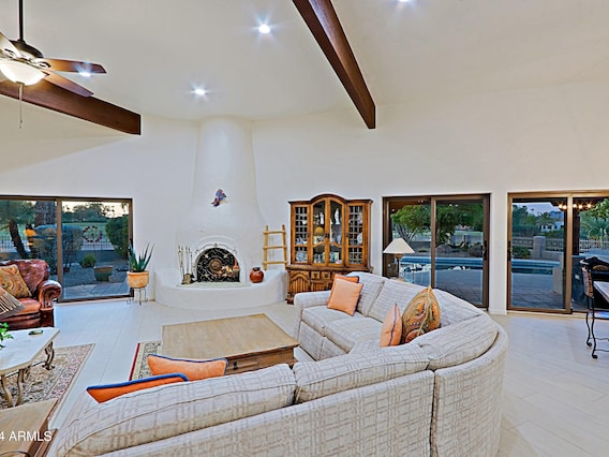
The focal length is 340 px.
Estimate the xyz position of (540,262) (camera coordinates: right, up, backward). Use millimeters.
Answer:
(3888, -554, -5362)

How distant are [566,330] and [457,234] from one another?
2.06 metres

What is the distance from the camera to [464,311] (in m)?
2.47

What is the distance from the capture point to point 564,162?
4.93 meters

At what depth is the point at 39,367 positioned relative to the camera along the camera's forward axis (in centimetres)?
353

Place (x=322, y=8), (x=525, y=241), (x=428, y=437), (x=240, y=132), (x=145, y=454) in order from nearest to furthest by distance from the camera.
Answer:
(x=145, y=454) → (x=428, y=437) → (x=322, y=8) → (x=525, y=241) → (x=240, y=132)

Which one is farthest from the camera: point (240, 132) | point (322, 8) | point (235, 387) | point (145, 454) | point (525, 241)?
point (240, 132)

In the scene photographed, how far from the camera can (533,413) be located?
8.24 feet

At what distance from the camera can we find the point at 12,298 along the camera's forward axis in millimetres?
1469

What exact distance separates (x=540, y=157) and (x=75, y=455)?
6155mm

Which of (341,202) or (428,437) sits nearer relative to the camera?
(428,437)

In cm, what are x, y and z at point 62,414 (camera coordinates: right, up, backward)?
(-188, -145, -271)

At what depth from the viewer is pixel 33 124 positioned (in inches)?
229

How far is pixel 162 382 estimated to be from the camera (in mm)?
1367

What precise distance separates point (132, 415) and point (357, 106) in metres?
4.82

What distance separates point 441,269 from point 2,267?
21.0 feet

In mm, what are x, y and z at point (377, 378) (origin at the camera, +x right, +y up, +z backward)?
(336, -680, -1515)

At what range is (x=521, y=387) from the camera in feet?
9.54

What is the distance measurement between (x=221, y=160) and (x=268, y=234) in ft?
5.65

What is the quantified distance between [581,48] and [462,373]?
14.3 ft

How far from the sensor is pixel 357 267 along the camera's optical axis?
5.87 m

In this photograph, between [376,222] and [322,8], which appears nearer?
[322,8]

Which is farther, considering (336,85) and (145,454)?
(336,85)
